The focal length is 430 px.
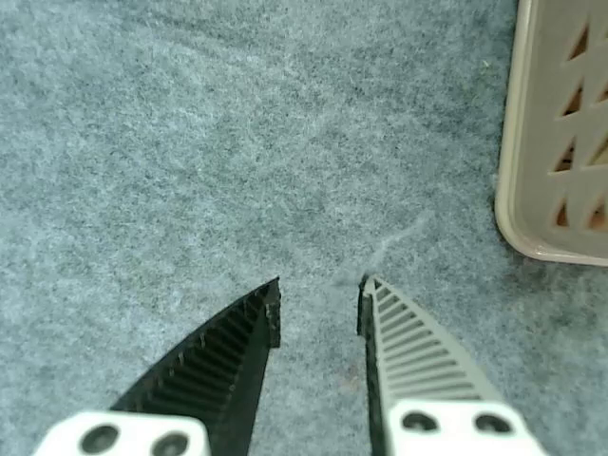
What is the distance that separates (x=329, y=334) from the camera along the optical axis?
0.151 m

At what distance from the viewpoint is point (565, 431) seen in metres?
0.148

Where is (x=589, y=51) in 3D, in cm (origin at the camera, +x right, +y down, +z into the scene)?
(7.3, -4.5, 10.9)

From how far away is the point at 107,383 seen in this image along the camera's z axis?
0.154 meters

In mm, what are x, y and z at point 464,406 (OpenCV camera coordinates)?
(28, 31, 74)

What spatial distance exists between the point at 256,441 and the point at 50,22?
0.165 meters

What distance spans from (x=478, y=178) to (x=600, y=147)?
48mm

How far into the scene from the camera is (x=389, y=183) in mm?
150

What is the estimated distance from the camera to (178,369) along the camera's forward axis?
90 mm

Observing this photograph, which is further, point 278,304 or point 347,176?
point 347,176

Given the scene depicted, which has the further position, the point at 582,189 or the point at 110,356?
the point at 110,356

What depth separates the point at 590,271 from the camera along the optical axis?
0.491 ft

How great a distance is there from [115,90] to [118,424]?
118mm

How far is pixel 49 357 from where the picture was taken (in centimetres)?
15.4

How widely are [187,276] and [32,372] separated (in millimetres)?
66

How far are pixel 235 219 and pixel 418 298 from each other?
0.230ft

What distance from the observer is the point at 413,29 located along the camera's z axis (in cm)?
14.8

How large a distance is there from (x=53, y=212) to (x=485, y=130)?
0.506 feet

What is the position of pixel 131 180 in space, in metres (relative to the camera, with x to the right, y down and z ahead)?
(-0.061, -0.017, 0.152)

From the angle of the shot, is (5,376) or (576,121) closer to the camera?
(576,121)

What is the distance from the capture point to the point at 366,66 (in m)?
0.149
